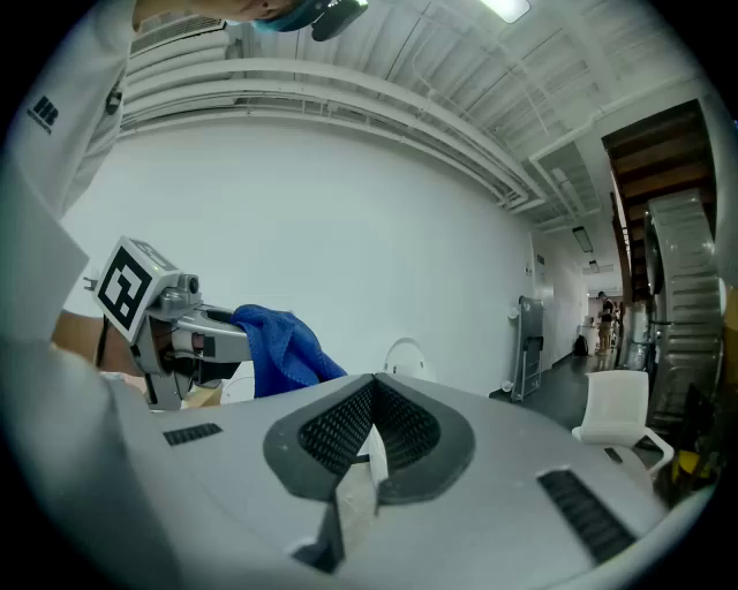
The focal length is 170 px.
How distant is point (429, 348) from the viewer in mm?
1237

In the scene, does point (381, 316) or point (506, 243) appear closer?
point (381, 316)

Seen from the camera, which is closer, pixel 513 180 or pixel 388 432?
pixel 388 432

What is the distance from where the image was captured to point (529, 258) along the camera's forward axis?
191.6cm

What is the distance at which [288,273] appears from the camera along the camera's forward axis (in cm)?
97.3

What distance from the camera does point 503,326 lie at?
1.57 metres

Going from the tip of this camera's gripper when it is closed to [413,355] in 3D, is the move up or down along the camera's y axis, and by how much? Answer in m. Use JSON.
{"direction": "down", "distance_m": 0.392}

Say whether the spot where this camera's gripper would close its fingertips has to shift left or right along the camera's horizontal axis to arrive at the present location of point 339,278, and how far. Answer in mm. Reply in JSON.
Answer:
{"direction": "left", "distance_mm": 194}

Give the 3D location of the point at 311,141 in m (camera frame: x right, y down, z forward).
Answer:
(-0.472, -1.174, 1.082)

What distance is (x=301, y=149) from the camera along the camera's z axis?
1.05 m

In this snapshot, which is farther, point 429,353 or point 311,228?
point 429,353

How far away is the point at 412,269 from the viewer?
4.095ft

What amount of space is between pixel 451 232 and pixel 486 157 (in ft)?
2.67

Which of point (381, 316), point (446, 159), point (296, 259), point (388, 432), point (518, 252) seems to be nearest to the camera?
point (388, 432)

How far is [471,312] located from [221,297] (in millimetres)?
1855

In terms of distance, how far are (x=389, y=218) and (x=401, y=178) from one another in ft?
1.45

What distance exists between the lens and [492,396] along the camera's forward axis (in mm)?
1450

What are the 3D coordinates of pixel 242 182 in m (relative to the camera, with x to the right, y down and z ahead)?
(-0.874, -0.727, 0.905)

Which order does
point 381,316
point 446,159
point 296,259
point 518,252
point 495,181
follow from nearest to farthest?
1. point 296,259
2. point 381,316
3. point 446,159
4. point 495,181
5. point 518,252

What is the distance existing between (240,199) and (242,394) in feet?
3.92

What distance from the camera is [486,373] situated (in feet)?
4.72

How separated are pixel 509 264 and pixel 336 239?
75.71 inches

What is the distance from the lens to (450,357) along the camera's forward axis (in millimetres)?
1299

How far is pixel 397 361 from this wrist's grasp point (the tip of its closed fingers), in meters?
1.06

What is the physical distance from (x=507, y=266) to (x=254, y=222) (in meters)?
2.42

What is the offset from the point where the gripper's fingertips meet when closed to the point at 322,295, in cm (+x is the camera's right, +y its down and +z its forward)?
(-29.3, -1.8, 92.1)

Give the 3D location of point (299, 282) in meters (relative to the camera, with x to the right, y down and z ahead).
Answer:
(-0.432, -0.041, 0.989)
